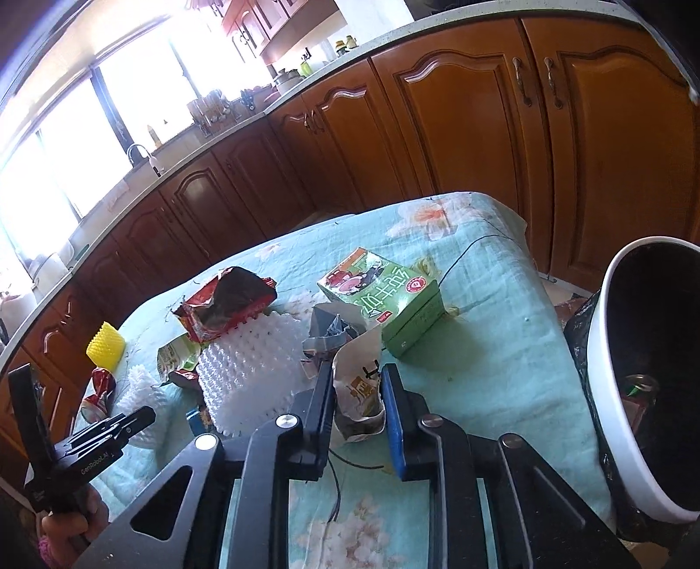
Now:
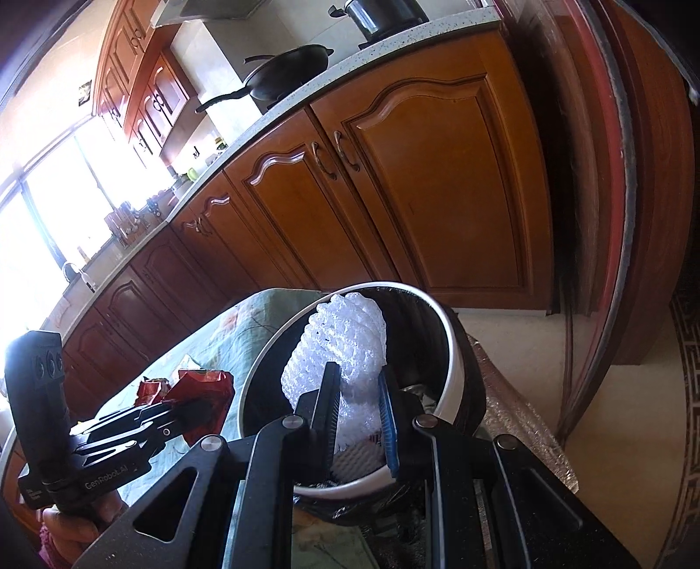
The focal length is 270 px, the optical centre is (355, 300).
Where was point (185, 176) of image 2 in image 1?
[294, 72]
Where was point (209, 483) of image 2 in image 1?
on the gripper
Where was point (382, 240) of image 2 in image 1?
[553, 192]
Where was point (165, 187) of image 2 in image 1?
[263, 83]
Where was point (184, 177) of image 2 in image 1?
[293, 73]
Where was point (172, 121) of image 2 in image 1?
[290, 13]
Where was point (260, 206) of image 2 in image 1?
[408, 108]
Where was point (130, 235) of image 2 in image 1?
[215, 123]
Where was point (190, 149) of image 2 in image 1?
[300, 49]
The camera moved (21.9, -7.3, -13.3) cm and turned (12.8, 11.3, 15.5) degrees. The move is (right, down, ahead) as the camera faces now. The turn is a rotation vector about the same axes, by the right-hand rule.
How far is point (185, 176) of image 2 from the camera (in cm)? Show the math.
Same point in image 1: (294, 72)
Lens distortion: too large to triangulate
Depth by eye ≈ 138.7 cm
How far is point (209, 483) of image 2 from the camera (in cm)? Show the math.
Same point in image 1: it moves with the camera, so can't triangulate
Depth by eye ≈ 5.0 cm
